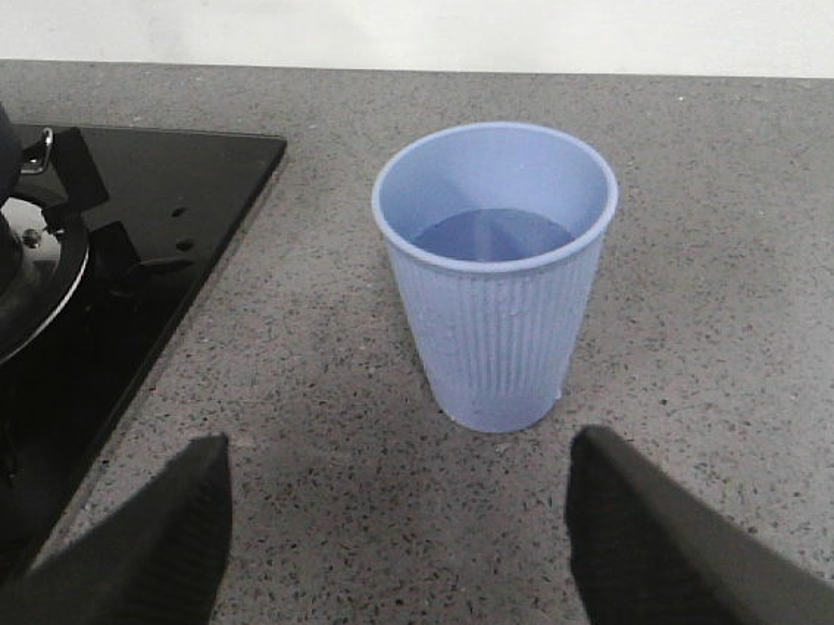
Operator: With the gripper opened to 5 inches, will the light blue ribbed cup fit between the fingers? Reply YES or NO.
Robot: YES
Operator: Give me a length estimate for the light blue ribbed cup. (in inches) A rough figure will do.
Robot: In the real world, the longest dimension of the light blue ribbed cup is about 5 inches.
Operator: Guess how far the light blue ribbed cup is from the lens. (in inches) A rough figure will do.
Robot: Measured from the camera, the light blue ribbed cup is 9 inches away.
